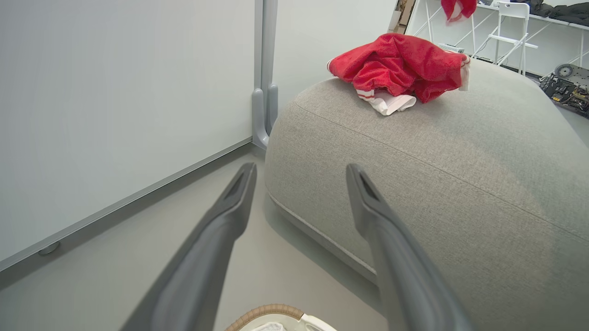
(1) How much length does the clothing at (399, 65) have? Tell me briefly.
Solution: Around 231 millimetres, longest side.
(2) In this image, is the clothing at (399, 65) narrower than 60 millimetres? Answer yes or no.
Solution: no
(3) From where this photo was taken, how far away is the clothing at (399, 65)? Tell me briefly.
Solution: 347 millimetres from the camera.
